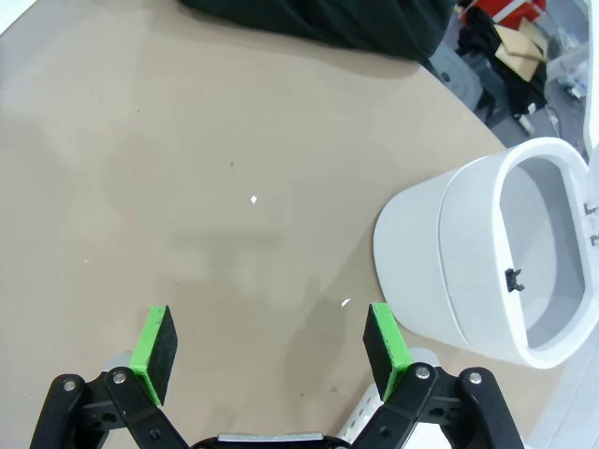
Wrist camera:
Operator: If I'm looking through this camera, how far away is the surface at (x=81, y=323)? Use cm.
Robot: 21.0 centimeters
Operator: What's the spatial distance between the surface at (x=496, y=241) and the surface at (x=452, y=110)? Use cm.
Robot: 22.0 centimeters
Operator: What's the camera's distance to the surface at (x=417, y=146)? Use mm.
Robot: 290 millimeters
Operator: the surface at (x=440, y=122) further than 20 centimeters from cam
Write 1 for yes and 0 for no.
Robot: 1
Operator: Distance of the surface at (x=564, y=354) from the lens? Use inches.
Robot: 5.9 inches
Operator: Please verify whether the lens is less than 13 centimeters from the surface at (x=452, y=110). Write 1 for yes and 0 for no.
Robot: 0
